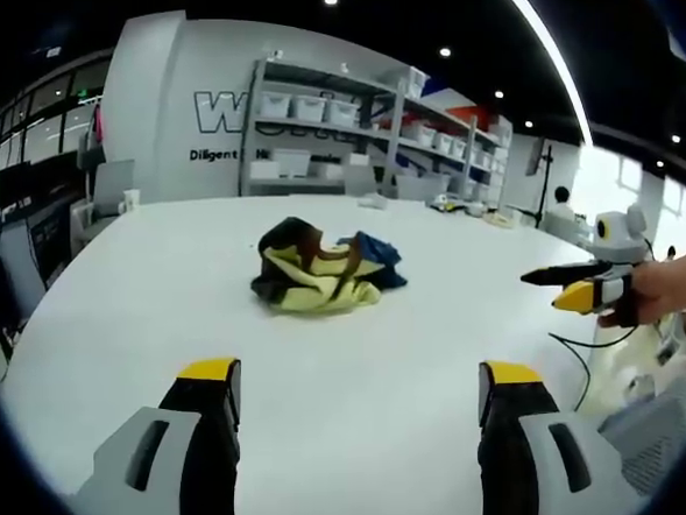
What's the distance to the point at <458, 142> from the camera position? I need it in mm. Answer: Maybe 3056 millimeters.
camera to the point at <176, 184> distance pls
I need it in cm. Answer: 209.0 centimeters.
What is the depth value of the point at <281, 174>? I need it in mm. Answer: About 2285 millimeters.
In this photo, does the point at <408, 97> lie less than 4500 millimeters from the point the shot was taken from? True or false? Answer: true
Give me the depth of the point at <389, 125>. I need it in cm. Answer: Roughly 293.1 centimeters from the viewpoint.
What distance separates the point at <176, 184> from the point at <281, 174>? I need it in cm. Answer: My estimate is 116.8 centimeters.
